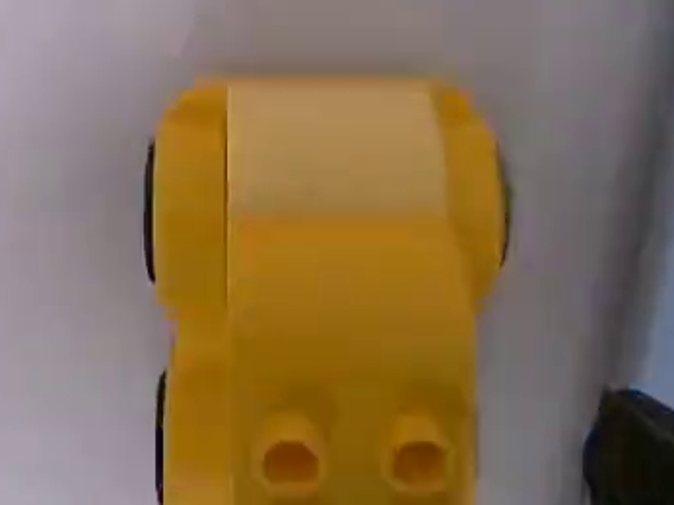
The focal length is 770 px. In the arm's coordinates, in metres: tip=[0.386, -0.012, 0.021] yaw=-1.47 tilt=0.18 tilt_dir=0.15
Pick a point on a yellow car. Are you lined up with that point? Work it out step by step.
Yellow car: at (342, 288)
Going straight down, the gripper lands at: (233, 438)
Gap right in the image ≈ 0.014 m
Gap up in the image ≈ 0.018 m
Image right, in the arm's axes = (cos(yaw), sin(yaw)) = (cos(-1.47), sin(-1.47)) = (0.101, -0.995)
Image up, in the arm's axes = (-sin(yaw), cos(yaw)) = (0.995, 0.101)
Move = gap right × image right + gap up × image up = 0.014 × (0.101, -0.995) + 0.018 × (0.995, 0.101) = (0.019, -0.012) m
New position = tip + move = (0.386, -0.012) + (0.019, -0.012) = (0.405, -0.024) m
Distance to move = √(0.019² + (-0.012)²) = 0.022 m
Lined up (within 0.02 m)? 0.022 ≥ 0.02, so no
